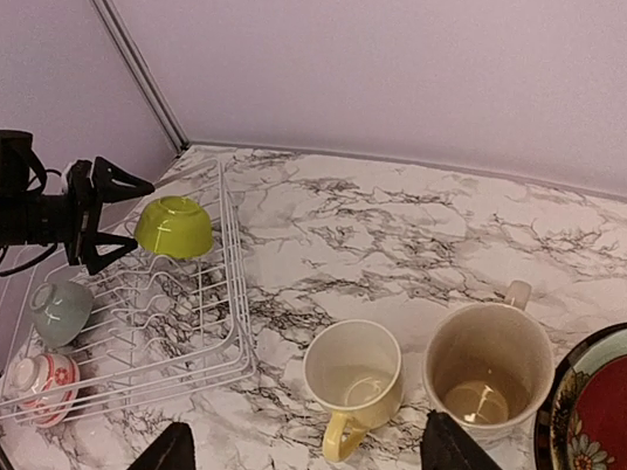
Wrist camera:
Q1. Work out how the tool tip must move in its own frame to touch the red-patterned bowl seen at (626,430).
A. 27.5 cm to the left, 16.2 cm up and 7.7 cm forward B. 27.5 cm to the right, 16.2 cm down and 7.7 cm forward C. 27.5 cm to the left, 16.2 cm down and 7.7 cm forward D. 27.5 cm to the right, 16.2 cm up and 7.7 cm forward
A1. B

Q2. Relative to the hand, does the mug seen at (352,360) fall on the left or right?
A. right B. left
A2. A

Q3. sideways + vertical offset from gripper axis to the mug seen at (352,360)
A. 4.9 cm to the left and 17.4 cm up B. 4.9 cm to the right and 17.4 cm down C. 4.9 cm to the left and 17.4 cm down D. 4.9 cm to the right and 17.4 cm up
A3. B

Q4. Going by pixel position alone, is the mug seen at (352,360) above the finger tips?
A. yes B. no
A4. A

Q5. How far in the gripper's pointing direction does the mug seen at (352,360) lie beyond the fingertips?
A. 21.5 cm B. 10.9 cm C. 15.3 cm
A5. A

